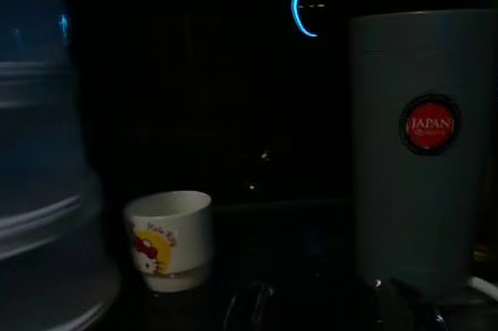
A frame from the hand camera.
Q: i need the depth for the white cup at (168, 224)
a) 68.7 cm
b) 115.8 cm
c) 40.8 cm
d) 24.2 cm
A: c) 40.8 cm
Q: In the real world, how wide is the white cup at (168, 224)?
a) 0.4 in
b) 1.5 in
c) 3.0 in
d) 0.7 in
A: c) 3.0 in
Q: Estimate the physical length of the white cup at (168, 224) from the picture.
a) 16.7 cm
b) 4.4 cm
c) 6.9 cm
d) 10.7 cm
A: d) 10.7 cm
